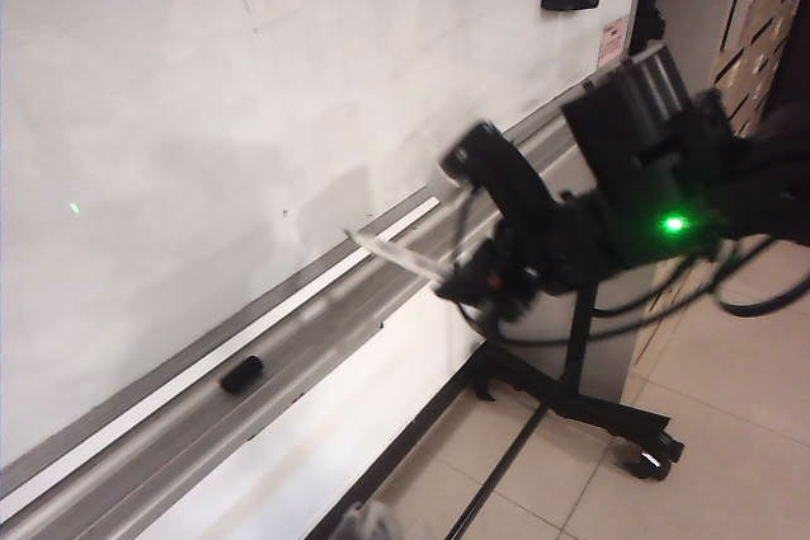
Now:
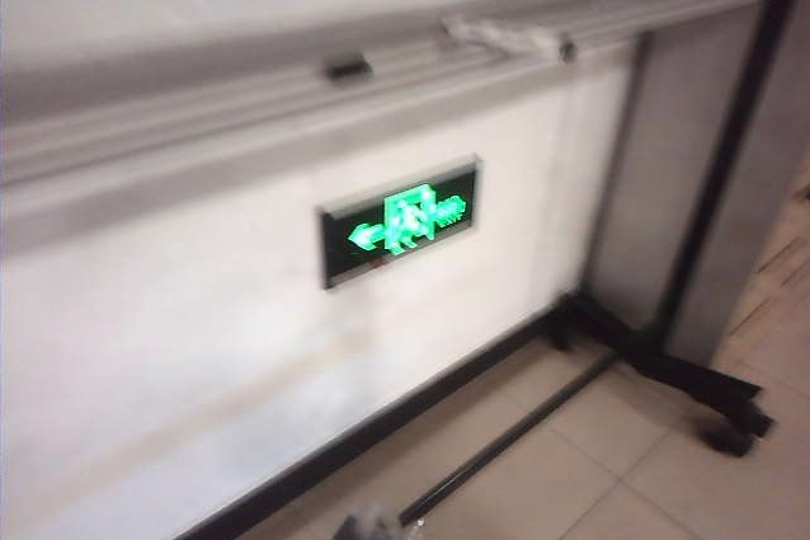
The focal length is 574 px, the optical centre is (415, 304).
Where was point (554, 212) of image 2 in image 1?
hidden
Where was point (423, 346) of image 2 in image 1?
[356, 444]
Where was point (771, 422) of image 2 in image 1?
[683, 446]
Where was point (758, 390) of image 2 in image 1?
[669, 420]
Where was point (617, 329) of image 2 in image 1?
[534, 376]
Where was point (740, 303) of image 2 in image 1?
[638, 343]
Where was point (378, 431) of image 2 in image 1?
[327, 534]
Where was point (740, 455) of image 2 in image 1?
[661, 479]
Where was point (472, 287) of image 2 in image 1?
[394, 377]
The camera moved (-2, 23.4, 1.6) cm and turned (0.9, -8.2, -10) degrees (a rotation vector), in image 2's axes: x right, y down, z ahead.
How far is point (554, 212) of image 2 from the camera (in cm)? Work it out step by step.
Same point in image 1: hidden, so can't triangulate
Depth ≈ 137.9 cm
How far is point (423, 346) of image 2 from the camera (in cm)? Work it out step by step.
Same point in image 1: (356, 444)
Lens distortion: small
With the camera's turn undone = (356, 444) rotated by (-0.9, 8.2, 10) degrees = (414, 447)
Parallax in y = 447 - 346 = 101 px
Pixels from centre = 447 - 304 = 143 px
Depth = (focal length * move down - pixels from centre * move ahead) / parallax = (574 * 23.4 - 143 * 1.6) / 101 = (13431.6 - 228.8) / 101 = 13202.8 / 101 = 130.7 cm
